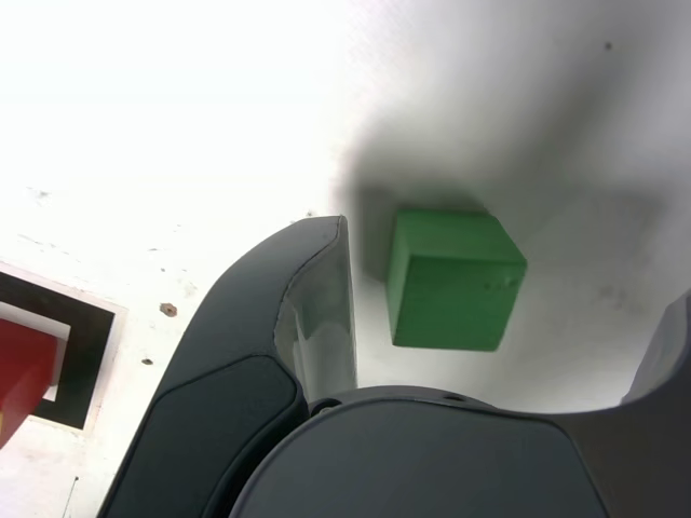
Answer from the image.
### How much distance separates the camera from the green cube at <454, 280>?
14.1 cm or so.

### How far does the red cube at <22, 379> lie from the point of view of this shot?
18.8 cm, roughly.

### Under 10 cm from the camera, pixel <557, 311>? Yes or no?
No.

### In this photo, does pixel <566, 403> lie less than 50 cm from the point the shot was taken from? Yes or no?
Yes.

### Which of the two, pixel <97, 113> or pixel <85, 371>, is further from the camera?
Pixel <85, 371>.

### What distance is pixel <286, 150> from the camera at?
Maybe 16.0 cm.

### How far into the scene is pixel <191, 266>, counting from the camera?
Roughly 18.7 cm from the viewpoint.

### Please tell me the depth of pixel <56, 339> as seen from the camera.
Roughly 21.0 cm.

